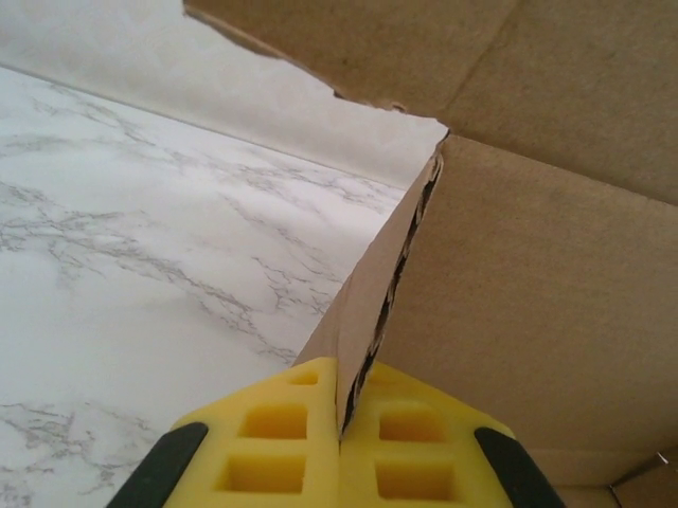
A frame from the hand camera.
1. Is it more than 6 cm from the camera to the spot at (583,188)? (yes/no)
Yes
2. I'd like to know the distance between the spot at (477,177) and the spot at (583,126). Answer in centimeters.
2.1 cm or so.
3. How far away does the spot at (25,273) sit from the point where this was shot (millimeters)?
Maybe 250 mm.
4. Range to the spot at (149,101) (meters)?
0.462 m or so.
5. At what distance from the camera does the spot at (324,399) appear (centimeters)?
Estimated at 7.2 cm.
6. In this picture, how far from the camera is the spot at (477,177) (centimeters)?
Looks like 8.3 cm.
